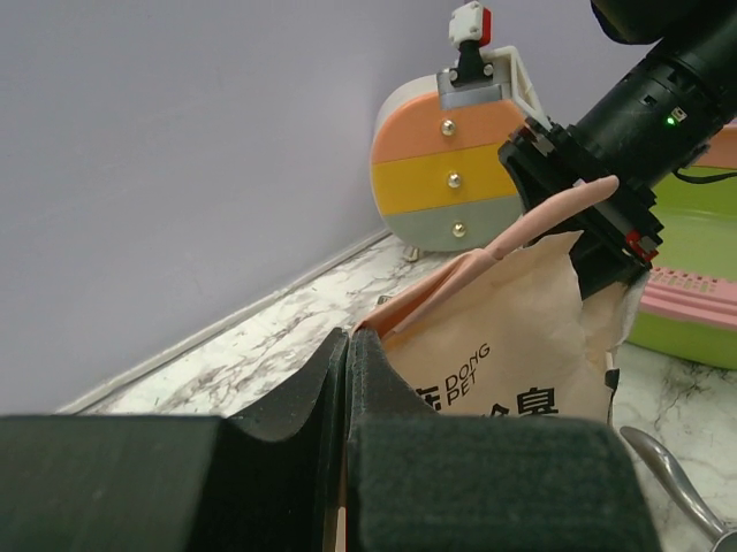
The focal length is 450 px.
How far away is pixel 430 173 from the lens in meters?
0.63

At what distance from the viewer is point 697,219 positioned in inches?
26.26

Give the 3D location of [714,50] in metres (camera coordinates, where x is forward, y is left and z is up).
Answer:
(0.215, -0.165, 0.112)

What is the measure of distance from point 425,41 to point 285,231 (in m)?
0.41

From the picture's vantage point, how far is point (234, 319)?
0.69m

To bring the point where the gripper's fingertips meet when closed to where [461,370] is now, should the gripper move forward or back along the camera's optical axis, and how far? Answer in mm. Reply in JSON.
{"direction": "forward", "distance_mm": 29}

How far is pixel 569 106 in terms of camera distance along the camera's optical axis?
0.80 metres

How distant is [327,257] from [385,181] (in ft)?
0.68

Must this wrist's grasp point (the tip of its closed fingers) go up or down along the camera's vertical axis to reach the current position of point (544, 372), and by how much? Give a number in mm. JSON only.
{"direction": "down", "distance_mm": 21}

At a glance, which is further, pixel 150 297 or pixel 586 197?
pixel 150 297

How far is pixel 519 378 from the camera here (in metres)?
0.19

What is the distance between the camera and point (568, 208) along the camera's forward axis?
167 mm

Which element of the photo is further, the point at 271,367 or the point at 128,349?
the point at 128,349

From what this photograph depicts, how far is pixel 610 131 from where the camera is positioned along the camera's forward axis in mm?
238

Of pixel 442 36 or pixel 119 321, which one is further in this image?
pixel 442 36

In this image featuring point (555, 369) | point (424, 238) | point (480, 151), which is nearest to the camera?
point (555, 369)

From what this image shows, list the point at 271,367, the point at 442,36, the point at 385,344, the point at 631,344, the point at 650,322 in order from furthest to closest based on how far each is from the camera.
the point at 442,36 > the point at 271,367 > the point at 631,344 > the point at 650,322 > the point at 385,344

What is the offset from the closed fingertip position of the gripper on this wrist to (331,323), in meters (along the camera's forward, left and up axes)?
(0.485, 0.051, -0.040)

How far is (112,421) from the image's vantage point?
1.32 inches

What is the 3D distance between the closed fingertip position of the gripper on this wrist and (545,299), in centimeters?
9.1

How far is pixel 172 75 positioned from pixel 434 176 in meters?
0.36

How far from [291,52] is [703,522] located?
68.4 cm

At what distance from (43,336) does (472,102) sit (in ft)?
1.89

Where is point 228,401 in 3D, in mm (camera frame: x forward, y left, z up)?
(540, 173, -144)

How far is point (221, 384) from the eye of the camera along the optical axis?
56.8 centimetres

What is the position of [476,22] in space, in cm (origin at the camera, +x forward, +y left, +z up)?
(23.5, -5.4, 13.6)

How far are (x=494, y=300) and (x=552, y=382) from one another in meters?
0.05
